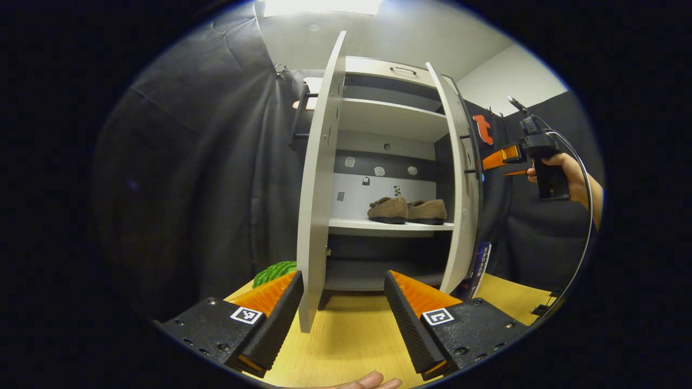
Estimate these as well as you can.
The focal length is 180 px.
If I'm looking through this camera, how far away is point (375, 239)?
72.3 centimeters

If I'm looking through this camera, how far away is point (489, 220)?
84.3 centimeters

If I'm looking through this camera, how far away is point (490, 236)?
84.2 centimeters

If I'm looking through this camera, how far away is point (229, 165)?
60.8 centimeters

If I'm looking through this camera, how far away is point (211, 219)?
52.2 centimeters

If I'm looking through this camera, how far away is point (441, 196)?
70.4 centimeters

